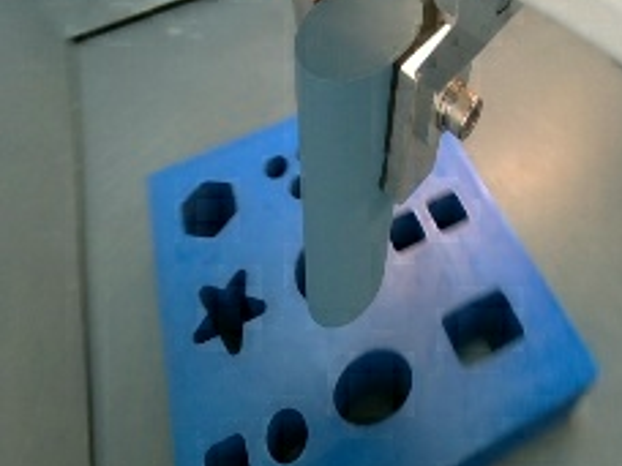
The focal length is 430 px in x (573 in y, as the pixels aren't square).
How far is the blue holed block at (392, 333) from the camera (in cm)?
25.5
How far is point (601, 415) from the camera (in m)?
0.272
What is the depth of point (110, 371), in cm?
30.4
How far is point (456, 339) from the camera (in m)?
0.283
